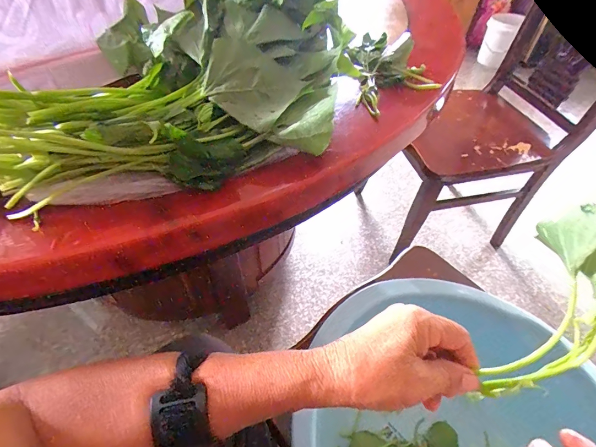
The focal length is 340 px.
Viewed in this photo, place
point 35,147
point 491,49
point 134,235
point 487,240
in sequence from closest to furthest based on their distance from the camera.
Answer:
point 35,147, point 134,235, point 487,240, point 491,49

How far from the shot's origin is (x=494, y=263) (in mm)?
1162

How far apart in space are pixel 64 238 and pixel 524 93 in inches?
47.77

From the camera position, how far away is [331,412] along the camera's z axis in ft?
1.550

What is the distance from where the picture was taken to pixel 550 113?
94.4cm

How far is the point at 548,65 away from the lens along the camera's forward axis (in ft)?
3.039

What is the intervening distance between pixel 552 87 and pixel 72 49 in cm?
112.2

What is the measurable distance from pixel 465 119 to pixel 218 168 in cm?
96.7

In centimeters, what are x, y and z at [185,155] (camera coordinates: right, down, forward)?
(-9.2, -5.6, 27.4)

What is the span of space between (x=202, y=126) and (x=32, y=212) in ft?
0.481

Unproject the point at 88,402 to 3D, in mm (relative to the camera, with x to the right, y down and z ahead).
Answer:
(-138, 118, 221)

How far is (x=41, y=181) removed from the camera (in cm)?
25.6

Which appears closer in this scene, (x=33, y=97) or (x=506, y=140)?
(x=33, y=97)

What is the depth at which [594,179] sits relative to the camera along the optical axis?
54.81 inches

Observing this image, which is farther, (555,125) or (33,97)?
(555,125)

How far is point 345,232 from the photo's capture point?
125.3 cm

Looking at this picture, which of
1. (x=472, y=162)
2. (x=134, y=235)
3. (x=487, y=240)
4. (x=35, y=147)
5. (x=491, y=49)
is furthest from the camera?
(x=491, y=49)

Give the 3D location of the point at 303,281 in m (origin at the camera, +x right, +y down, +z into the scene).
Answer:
(0.017, 0.193, 1.112)

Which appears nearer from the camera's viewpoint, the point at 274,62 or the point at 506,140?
the point at 274,62

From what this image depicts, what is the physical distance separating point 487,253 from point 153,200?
121.6 centimetres

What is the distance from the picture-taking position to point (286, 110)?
0.986 ft

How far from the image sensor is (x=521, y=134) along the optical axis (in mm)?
966

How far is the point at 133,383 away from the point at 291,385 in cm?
10.9
